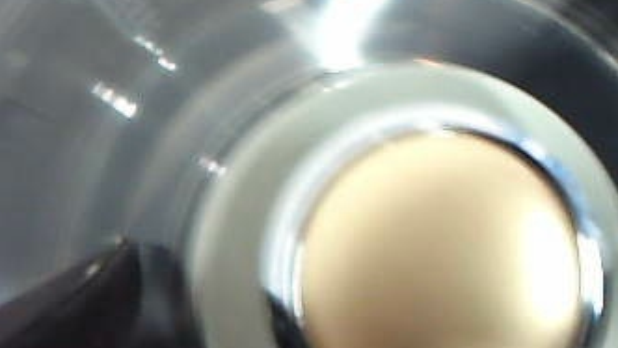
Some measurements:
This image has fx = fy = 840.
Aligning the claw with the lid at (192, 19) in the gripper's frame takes 5.3 cm left and 2.0 cm up.
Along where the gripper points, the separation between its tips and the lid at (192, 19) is 7.1 cm.
